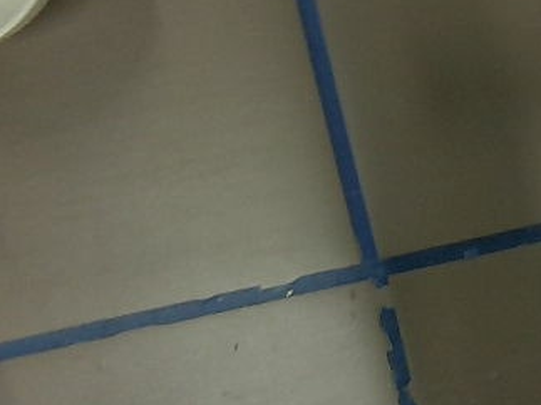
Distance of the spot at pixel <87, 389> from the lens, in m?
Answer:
0.458 m
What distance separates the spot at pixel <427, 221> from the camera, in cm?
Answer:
41.8 cm
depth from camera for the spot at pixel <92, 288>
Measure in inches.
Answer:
17.6 in
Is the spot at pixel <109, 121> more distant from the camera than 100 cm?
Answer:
no
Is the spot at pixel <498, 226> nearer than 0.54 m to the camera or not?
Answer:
yes
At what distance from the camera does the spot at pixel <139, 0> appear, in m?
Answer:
0.416 m
